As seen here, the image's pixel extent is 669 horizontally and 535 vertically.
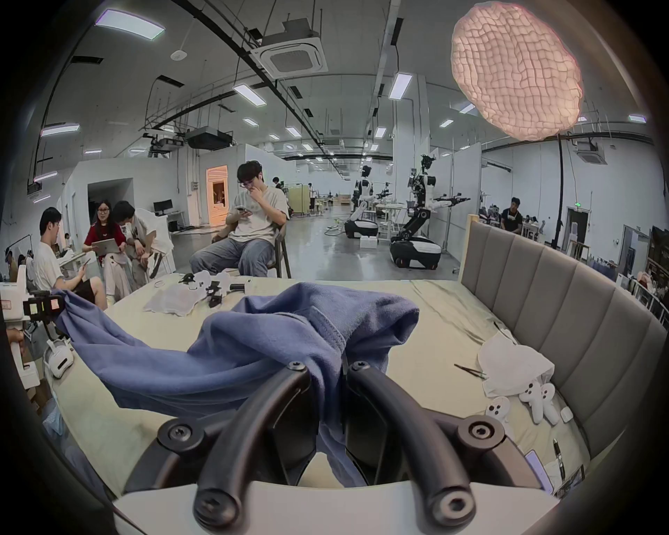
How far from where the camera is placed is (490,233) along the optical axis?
27.85 inches

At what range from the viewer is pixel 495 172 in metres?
5.355

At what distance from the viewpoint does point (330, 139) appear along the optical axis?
669.1cm

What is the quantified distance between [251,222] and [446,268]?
2519 millimetres

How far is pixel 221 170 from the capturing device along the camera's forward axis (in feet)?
20.171

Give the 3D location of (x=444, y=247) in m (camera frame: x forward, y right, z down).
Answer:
(3.191, 1.963, -0.370)

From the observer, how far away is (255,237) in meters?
1.445

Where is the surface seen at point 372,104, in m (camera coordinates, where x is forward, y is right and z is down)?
(4.909, 1.214, -5.287)

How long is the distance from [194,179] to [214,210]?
5.014 feet

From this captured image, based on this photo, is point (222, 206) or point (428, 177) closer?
point (428, 177)

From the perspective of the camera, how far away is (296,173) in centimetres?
699.7

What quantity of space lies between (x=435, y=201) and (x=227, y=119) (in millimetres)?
7328

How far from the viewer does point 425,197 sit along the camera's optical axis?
2235mm

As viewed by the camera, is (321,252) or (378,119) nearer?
(321,252)

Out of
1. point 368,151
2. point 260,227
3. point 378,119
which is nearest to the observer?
point 260,227

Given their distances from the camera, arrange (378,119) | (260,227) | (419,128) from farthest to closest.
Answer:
(378,119)
(419,128)
(260,227)

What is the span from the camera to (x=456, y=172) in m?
2.521

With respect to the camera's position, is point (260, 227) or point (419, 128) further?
point (419, 128)

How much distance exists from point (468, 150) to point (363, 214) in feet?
8.816

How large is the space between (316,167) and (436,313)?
291.73 inches

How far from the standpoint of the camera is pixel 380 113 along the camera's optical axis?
5.161 metres

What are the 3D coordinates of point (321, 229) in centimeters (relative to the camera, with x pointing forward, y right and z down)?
(498.7, -34.9, -99.0)

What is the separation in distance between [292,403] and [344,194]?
289.90 inches
